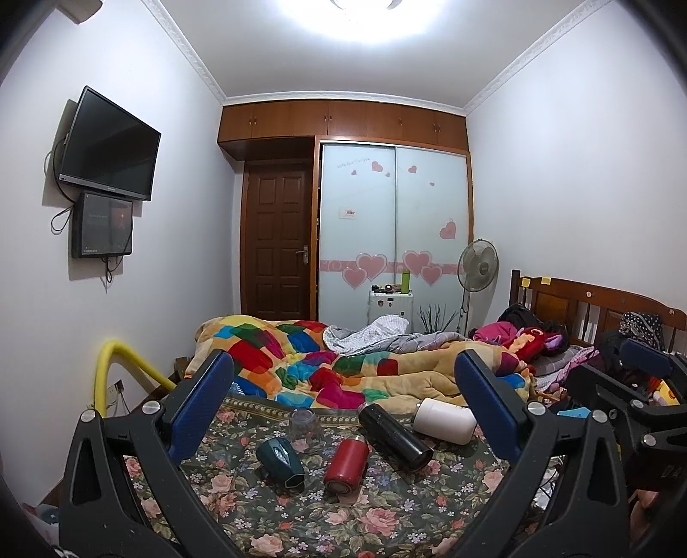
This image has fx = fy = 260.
Q1. How far apart, point to point, are the black flask at (395, 434) and the dark green mug at (280, 462) in centimetres? A rough figure will do.
A1. 22 cm

Q2. which is deeper the wardrobe at (395, 223) or the white flask at (445, 420)
A2. The wardrobe

Q3. Does the camera see the patchwork quilt at (301, 352) from a shorter distance than the black flask at (395, 434)?
A3. No

Q4. Between the red flask at (347, 464) and the spot at pixel (450, 124), which is nearer the lens?
A4. The red flask at (347, 464)

Q5. Is the dark green mug at (280, 462) more distant from the camera than 20 cm?
A5. Yes

Q6. Work out how far the white flask at (445, 420) is from the red flask at (347, 464). [centimetres] A rough figure will do.
A6. 22 cm

Q7. Report the point-to-point distance between the patchwork quilt at (301, 352) and the wardrobe at (395, 223). [centimetres] A rough figure will do.
A7. 156 cm

